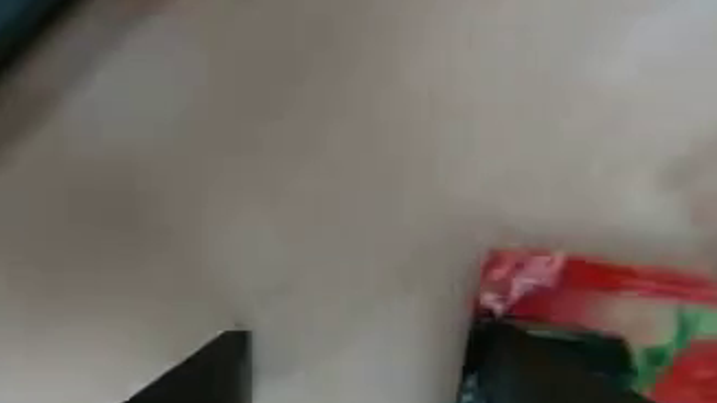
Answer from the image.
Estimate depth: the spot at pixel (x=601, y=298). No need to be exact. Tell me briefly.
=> The spot at pixel (x=601, y=298) appears at a camera distance of 4 inches.
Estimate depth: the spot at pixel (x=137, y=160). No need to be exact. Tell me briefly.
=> The spot at pixel (x=137, y=160) appears at a camera distance of 4 inches.
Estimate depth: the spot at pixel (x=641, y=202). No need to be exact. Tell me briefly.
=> The spot at pixel (x=641, y=202) appears at a camera distance of 4 inches.
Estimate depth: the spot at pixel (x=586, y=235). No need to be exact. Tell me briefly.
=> The spot at pixel (x=586, y=235) appears at a camera distance of 4 inches.
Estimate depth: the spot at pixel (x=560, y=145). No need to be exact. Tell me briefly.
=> The spot at pixel (x=560, y=145) appears at a camera distance of 4 inches.
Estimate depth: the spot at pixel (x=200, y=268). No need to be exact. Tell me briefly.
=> The spot at pixel (x=200, y=268) appears at a camera distance of 4 inches.
